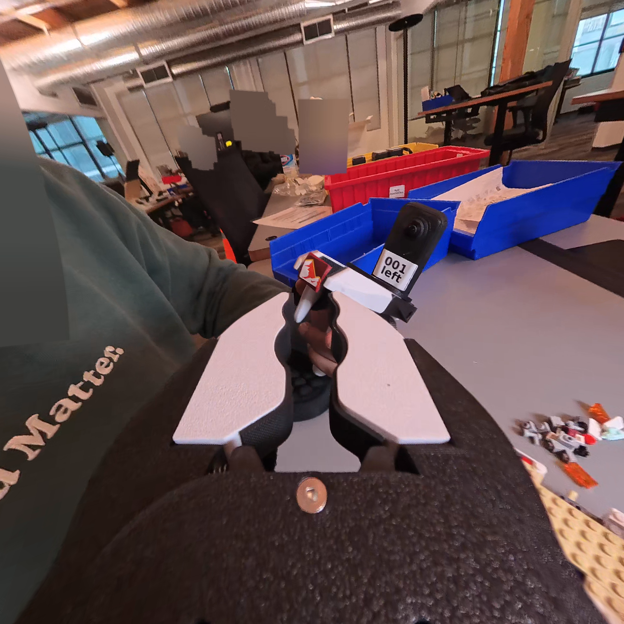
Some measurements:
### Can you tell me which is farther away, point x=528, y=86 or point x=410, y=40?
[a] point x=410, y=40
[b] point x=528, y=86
[a] point x=410, y=40

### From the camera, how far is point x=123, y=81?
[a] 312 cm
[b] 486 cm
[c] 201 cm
[b] 486 cm

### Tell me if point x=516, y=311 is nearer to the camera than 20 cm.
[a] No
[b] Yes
[a] No

